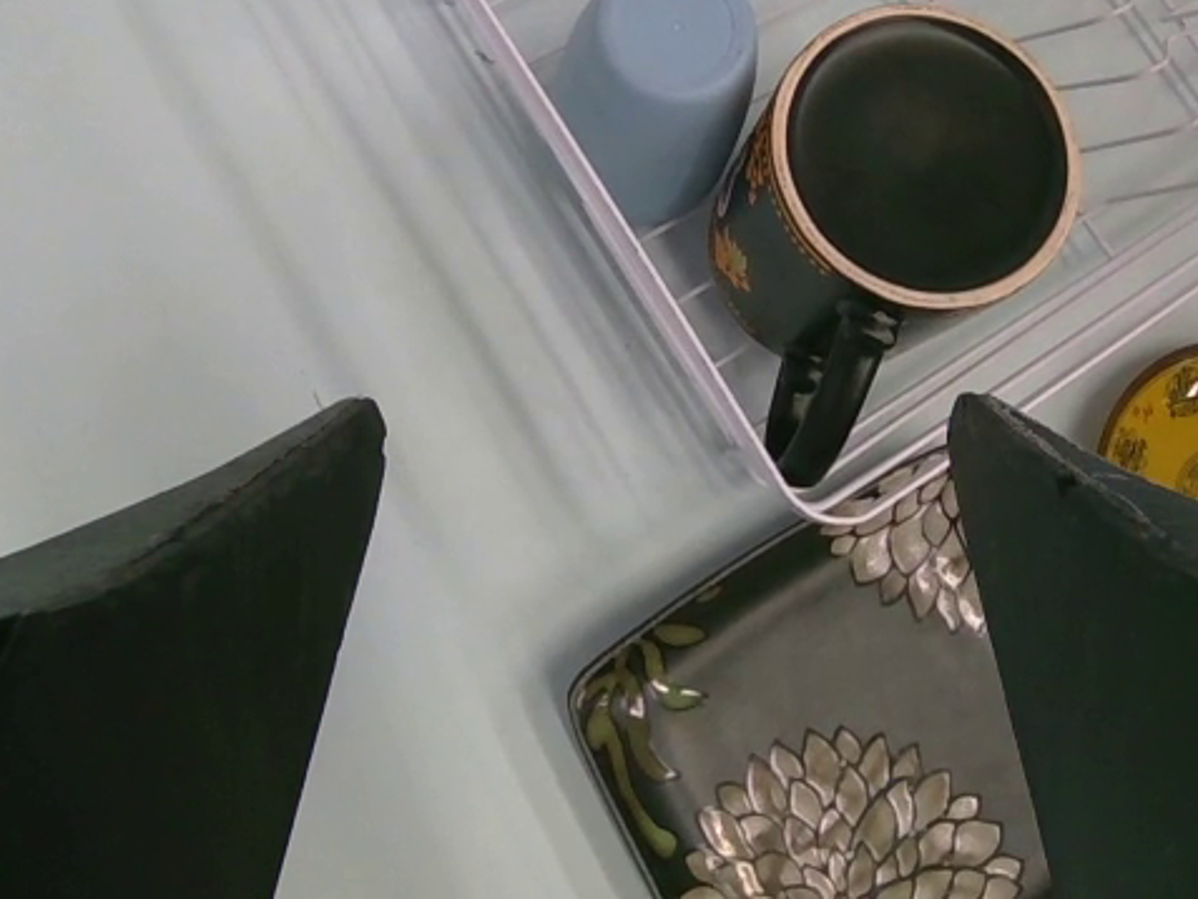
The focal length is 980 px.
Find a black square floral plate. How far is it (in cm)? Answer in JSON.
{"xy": [797, 737], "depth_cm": 37.5}
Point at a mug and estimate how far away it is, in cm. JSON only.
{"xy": [902, 184], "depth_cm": 30.8}
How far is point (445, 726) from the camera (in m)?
0.36
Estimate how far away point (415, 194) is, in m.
0.41
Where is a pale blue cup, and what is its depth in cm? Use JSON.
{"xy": [651, 89], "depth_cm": 30.4}
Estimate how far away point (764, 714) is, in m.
0.37
